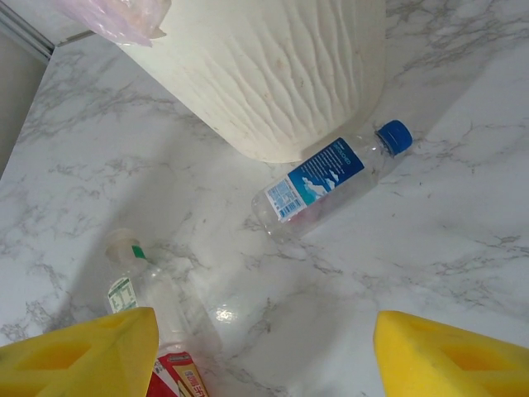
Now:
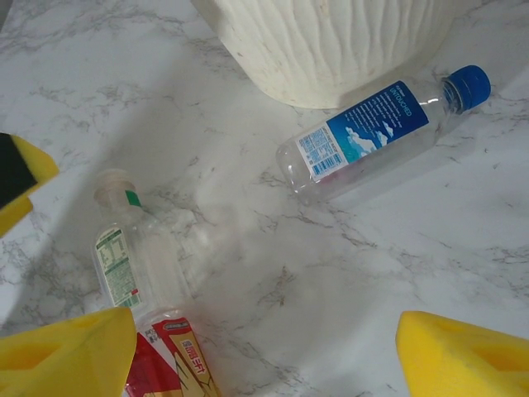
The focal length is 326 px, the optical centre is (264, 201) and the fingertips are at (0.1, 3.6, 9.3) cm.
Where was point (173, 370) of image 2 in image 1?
[177, 395]
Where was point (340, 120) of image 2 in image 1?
[298, 172]
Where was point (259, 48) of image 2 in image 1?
[227, 124]
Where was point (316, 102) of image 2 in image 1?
[283, 158]
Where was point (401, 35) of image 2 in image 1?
[335, 104]
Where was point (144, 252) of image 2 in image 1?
[149, 297]
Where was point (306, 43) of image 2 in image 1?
[261, 118]
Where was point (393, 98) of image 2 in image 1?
[335, 151]
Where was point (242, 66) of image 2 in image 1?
[220, 135]
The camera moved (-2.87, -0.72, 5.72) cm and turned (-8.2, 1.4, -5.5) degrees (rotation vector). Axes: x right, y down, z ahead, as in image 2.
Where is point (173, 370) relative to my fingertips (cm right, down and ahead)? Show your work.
In image 1: (177, 395)
Lens distortion: small
With the camera's turn undone = (177, 395) rotated by (8.2, -1.4, 5.5) degrees = (160, 329)
Disparity in y = 329 - 370 = -41 px
Pixels from centre = 329 - 201 = 128 px
Depth = (focal length · move down - pixels from centre · move ahead) / disparity = (326 · (-0.72) - 128 · 5.72) / (-41) = (-234.72 - 732.16) / (-41) = -966.88 / (-41) = 23.6 cm
Right of the camera ≈ -6.6 cm
Down from the camera ≈ 12.4 cm
Offset = (right, down, depth) - fingertips = (-6.6, 12.4, 23.6) - (0.1, 3.6, 9.3) = (-6.7, 8.8, 14.3) cm
Between the fingers? no
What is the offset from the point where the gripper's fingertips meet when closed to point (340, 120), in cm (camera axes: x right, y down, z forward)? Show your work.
In image 1: (298, 172)
Lens distortion: small
With the camera's turn undone = (298, 172) rotated by (8.2, -1.4, 5.5) degrees = (296, 127)
Disparity in x = 296 - 340 = -44 px
Pixels from centre = 296 - 264 = 32 px
Depth = (focal length · move right - pixels from centre · move ahead) / disparity = (326 · (-2.87) - 32 · 5.72) / (-44) = (-935.62 - 183.04) / (-44) = -1118.66 / (-44) = 25.4 cm
Right of the camera = (x - centre x) · depth / focal length = (340 - 264) · 25.4 / 326 = 5.9 cm
Down from the camera = (y - centre y) · depth / focal length = (120 - 201) · 25.4 / 326 = -6.3 cm
Offset = (right, down, depth) - fingertips = (5.9, -6.3, 25.4) - (0.1, 3.6, 9.3) = (5.8, -9.9, 16.1) cm
Between the fingers? no
